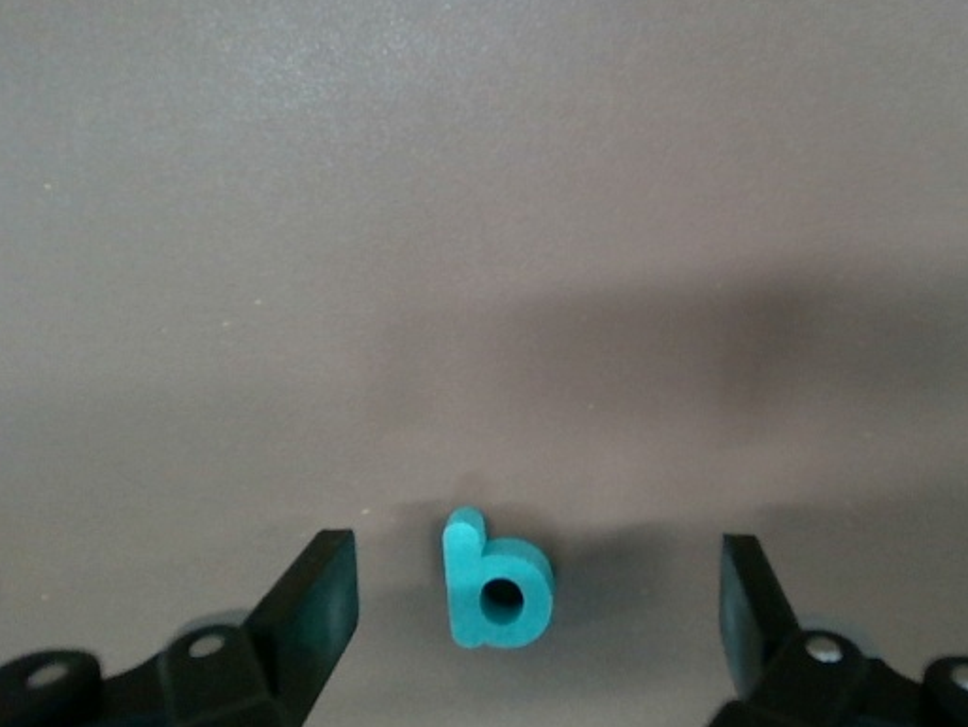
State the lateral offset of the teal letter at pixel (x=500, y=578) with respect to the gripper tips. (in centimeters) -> left by 1.1 centimeters
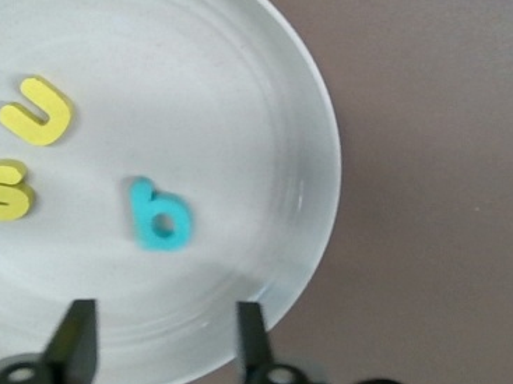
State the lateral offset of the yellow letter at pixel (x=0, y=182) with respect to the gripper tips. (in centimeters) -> left by 7.2 centimeters
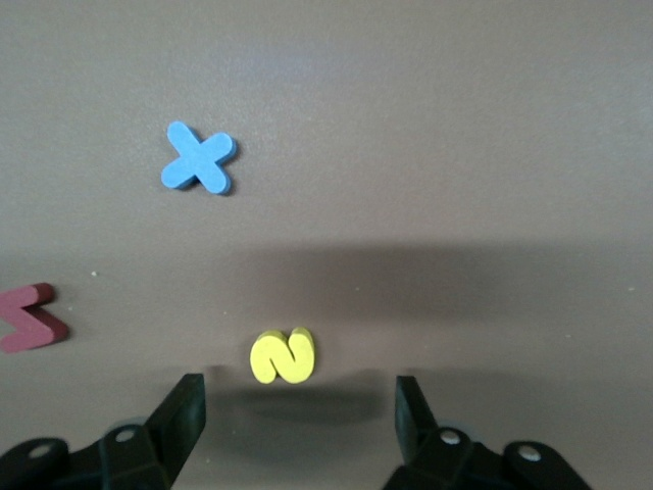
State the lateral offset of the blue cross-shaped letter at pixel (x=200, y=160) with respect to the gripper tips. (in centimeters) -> left by 3.7 centimeters
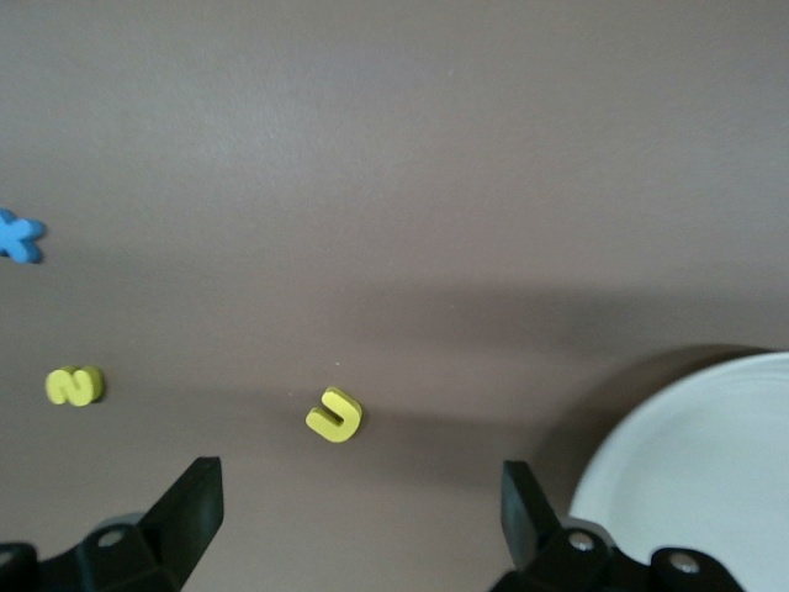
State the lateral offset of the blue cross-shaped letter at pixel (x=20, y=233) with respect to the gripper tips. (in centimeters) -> left by 17.7 centimeters
